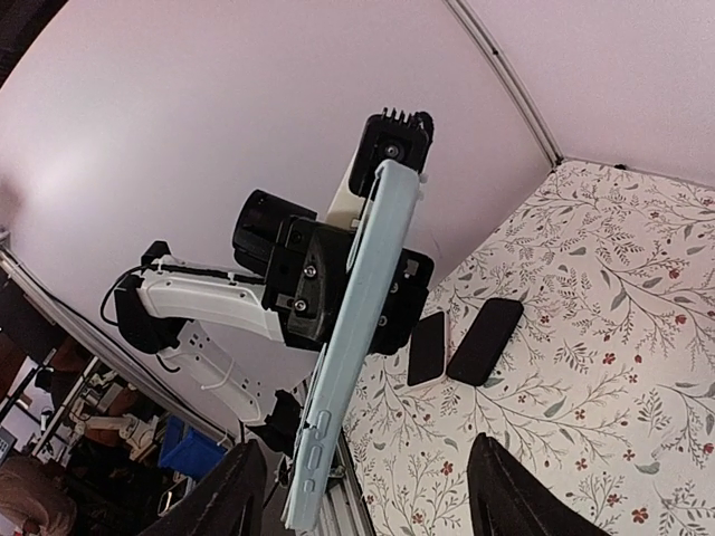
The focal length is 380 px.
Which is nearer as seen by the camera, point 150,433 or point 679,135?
point 679,135

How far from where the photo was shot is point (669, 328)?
0.346 metres

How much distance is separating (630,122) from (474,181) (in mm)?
354

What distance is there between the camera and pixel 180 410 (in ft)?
2.504

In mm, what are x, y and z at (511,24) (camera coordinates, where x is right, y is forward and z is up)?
(281, 569, 448)

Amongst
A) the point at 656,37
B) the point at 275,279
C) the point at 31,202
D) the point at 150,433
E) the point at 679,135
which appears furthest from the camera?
the point at 150,433

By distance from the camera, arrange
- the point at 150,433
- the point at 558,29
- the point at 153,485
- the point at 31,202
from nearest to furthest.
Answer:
the point at 558,29
the point at 31,202
the point at 150,433
the point at 153,485

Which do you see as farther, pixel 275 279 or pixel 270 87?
pixel 270 87

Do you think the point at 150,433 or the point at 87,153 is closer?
the point at 87,153

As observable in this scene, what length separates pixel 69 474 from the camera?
2295 millimetres

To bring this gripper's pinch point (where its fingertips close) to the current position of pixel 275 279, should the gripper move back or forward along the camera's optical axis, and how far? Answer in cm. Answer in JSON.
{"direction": "forward", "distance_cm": 14.5}

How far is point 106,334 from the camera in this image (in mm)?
680

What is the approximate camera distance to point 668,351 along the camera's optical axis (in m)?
0.331

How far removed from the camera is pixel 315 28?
1.965 ft

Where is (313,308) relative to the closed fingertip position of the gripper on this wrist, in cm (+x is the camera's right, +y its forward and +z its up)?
(-2.7, 11.7, 2.9)

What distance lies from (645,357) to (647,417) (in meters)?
0.076

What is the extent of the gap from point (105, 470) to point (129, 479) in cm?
25.7

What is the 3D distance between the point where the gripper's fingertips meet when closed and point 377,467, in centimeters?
49.3

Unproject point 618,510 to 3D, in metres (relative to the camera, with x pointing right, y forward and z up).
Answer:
(0.255, 0.259, -0.240)

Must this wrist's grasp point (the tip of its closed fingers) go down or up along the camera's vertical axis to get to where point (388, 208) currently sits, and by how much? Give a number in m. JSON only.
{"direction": "up", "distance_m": 0.069}

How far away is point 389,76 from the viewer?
66.2 cm

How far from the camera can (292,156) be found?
671 mm

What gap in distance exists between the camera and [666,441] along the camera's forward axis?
0.270m

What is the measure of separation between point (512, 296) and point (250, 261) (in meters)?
0.439

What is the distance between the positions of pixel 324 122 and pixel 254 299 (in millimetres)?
423

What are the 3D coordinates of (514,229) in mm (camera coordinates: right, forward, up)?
(302, 699, 71)

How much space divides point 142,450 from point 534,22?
1.681 metres
